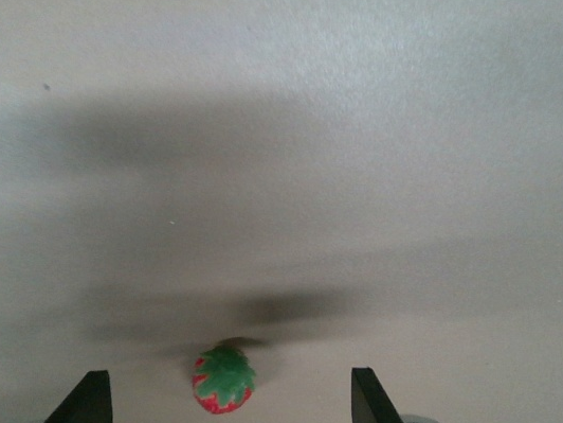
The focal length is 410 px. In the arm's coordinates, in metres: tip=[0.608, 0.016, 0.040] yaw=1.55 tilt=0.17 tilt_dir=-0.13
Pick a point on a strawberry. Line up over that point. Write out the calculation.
Strawberry: at (224, 374)
Going straight down, the gripper lands at: (238, 320)
Gap right in the image ≈ -0.006 m
Gap up in the image ≈ -0.017 m
Image right, in the arm's axes = (cos(yaw), sin(yaw)) = (cos(1.55), sin(1.55)) = (0.021, 1.000)
Image up, in the arm's axes = (-sin(yaw), cos(yaw)) = (-1.000, 0.021)
Move = gap right · image right + gap up · image up = -0.006 · (0.021, 1.000) + (-0.017) · (-1.000, 0.021) = (0.017, -0.006) m
New position = tip + move = (0.608, 0.016) + (0.017, -0.006) = (0.625, 0.010) m
Distance to move = √(0.017² + (-0.006)²) = 0.018 m
Lined up before moving (within 0.02 m)? 0.018 < 0.02, so yes
